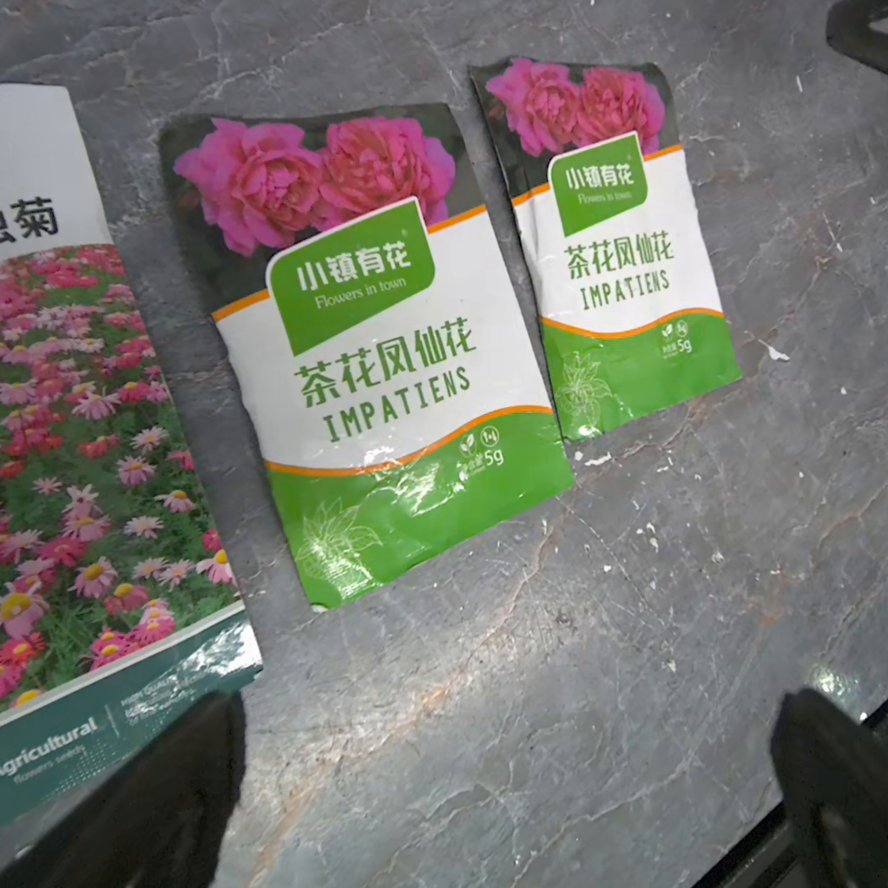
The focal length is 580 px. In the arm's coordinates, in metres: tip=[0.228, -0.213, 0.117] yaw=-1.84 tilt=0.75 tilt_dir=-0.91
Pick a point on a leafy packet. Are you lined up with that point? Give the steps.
Leafy packet: at (584, 132)
Going straight down, the gripper lands at: (346, 581)
Gap right in the image: about 0.096 m
Gap up in the image: about 0.166 m
Image right, in the arm's axes = (cos(yaw), sin(yaw)) = (cos(-1.84), sin(-1.84)) = (-0.266, -0.964)
Image up, in the arm's axes = (-sin(yaw), cos(yaw)) = (0.964, -0.266)
Move = gap right * image right + gap up * image up = 0.096 * (-0.266, -0.964) + 0.166 * (0.964, -0.266) = (0.134, -0.137) m
Goal = tip + move = (0.228, -0.213) + (0.134, -0.137) = (0.362, -0.350) m
Length of the move = sqrt(0.134^2 + (-0.137)^2) = 0.192 m
Lined up (within 0.02 m)? 0.192 >= 0.02, so no
